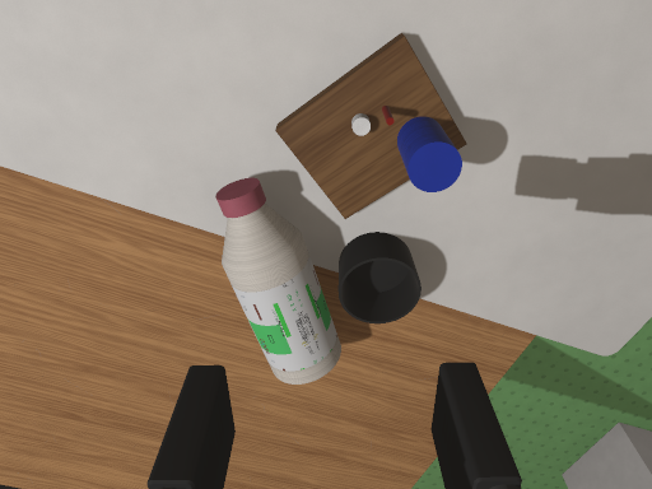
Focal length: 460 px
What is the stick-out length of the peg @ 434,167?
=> 0.048 m
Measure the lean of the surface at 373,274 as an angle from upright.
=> 90°
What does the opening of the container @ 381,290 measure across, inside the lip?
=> 0.056 m
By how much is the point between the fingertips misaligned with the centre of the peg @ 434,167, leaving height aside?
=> 0.058 m
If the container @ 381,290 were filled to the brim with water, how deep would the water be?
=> 0.034 m
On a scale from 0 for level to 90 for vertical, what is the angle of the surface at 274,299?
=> 7°
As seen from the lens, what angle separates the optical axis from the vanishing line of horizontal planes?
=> 58°
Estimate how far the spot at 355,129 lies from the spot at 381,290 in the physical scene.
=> 0.145 m
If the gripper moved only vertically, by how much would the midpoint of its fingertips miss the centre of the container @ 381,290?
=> 0.111 m
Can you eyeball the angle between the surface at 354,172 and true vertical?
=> 90°
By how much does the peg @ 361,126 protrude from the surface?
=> 0.009 m
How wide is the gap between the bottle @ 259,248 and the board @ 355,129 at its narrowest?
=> 0.028 m
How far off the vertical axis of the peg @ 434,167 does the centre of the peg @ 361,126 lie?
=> 0.040 m
